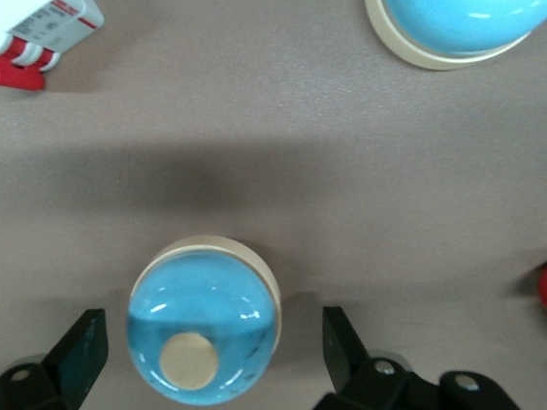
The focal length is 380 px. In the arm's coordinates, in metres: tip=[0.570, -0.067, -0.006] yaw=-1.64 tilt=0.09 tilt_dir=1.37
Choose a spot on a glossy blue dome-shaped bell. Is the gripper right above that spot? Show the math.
Glossy blue dome-shaped bell: at (203, 328)
Spot straight below the gripper: (214, 315)
Offset right in the image ≈ 0.000 m
Offset up in the image ≈ 0.011 m (as if seen from straight overhead; perspective puts the point's pixel below the landing spot)
Image right, in the arm's axes = (cos(yaw), sin(yaw)) = (cos(-1.64), sin(-1.64)) = (-0.069, -0.998)
Image up, in the arm's axes = (-sin(yaw), cos(yaw)) = (0.998, -0.069)
Move = offset right * image right + offset up * image up = 0.000 * (-0.069, -0.998) + 0.011 * (0.998, -0.069) = (0.011, -0.001) m
Goal = tip + move = (0.570, -0.067) + (0.011, -0.001) = (0.581, -0.068) m
Distance to move = sqrt(0.011^2 + (-0.001)^2) = 0.011 m
Lined up (within 0.02 m)? 0.011 < 0.02, so yes
